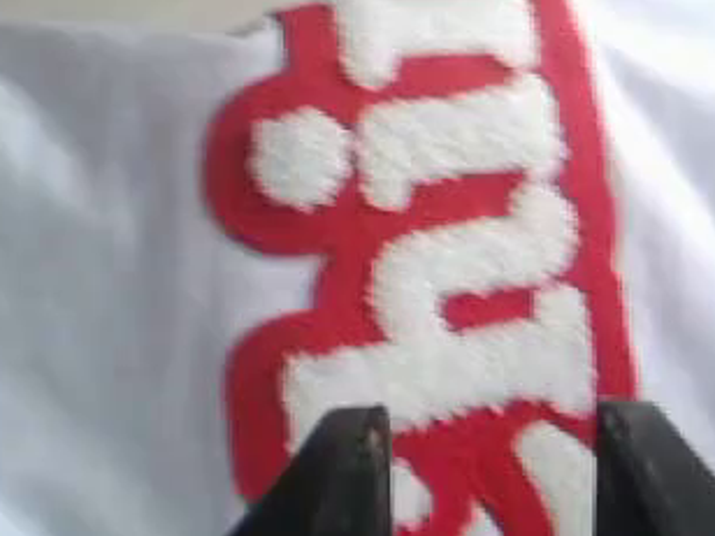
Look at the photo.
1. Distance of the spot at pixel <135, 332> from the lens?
About 0.255 meters.
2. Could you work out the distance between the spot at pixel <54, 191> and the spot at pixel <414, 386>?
About 0.092 meters.
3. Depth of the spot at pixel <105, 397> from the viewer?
About 0.252 meters.
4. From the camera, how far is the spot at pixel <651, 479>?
About 0.096 meters.
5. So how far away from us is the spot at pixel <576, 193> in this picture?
About 0.257 meters.
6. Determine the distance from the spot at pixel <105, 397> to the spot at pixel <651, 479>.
About 0.174 meters.
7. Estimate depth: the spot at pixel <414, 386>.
About 0.241 meters.
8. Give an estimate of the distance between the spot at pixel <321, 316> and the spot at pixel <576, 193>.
About 0.065 meters.
